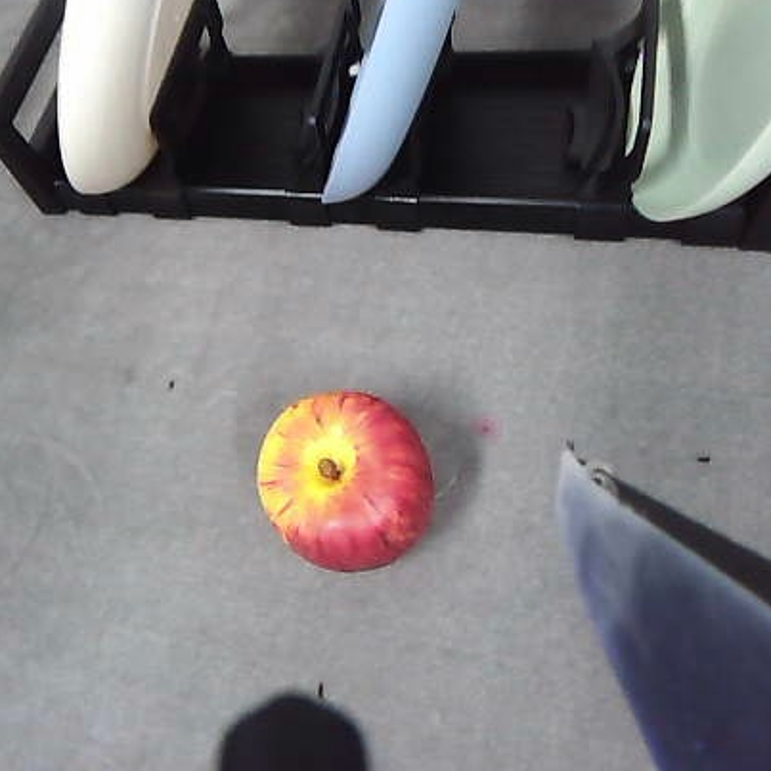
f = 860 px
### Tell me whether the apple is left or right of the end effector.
right

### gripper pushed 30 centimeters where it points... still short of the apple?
no

